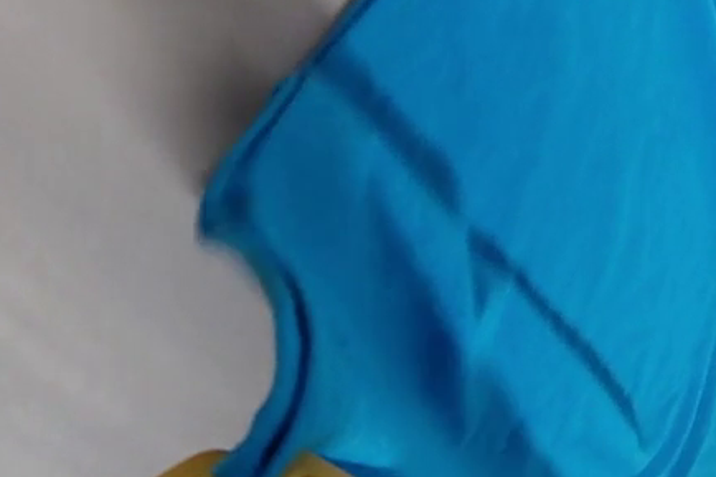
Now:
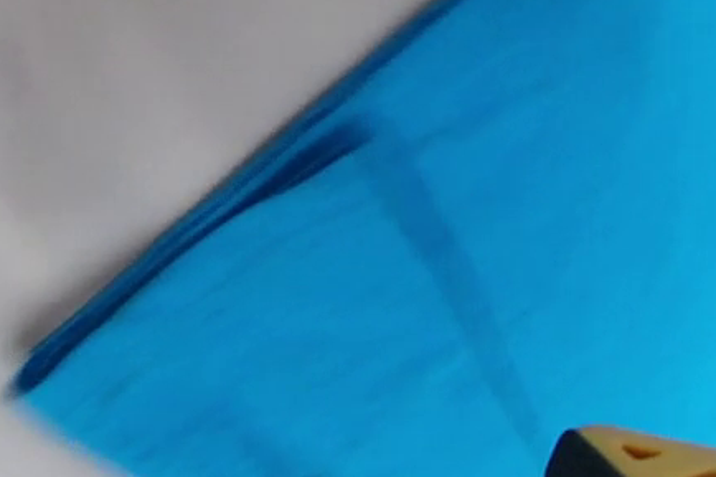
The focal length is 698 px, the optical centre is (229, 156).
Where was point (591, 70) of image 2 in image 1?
[322, 332]
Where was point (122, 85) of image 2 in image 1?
out of view
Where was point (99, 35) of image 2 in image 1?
out of view
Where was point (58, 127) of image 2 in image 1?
out of view
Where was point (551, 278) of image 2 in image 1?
out of view
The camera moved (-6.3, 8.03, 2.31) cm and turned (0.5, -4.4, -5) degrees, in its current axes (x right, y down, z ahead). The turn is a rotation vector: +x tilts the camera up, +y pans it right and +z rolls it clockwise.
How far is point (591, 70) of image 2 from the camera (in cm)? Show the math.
Same point in image 1: (322, 332)
Lens distortion: too large to triangulate
Estimated depth: about 17.3 cm
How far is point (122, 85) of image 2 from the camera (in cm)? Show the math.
Same point in image 1: out of view, so can't triangulate
Estimated depth: about 15.1 cm
